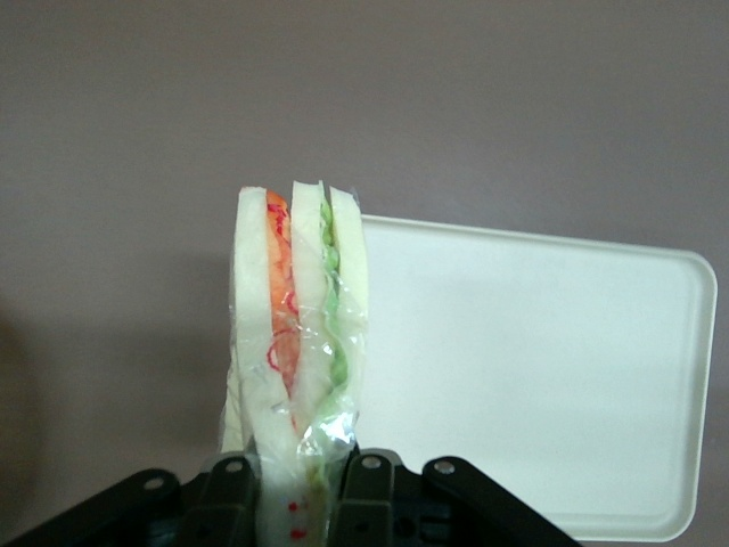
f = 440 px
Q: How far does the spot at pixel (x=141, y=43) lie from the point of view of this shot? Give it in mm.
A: 351 millimeters
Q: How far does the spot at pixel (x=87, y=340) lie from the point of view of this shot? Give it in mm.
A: 348 millimeters
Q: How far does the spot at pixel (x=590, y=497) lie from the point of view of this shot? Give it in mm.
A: 398 millimeters
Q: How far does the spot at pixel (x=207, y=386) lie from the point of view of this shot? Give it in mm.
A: 360 millimeters
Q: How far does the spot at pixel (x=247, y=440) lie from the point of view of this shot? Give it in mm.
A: 120 millimeters
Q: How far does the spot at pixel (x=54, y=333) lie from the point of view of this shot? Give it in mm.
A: 346 millimeters
